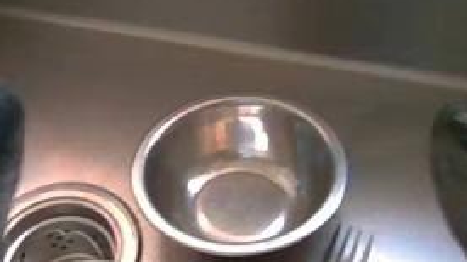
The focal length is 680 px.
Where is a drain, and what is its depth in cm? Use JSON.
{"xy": [60, 225], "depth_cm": 44.6}
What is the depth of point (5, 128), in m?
0.088
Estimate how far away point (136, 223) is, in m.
0.433
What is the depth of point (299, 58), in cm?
51.0
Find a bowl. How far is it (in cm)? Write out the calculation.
Pixel: (238, 174)
Opposite edges: (133, 176), (345, 176)
Span in the image = 345 - 133 = 212 px
True span ≈ 12.3 cm
Distance = focal length × true span / span in the image = 680 × 12.3 / 212 = 39.5 cm
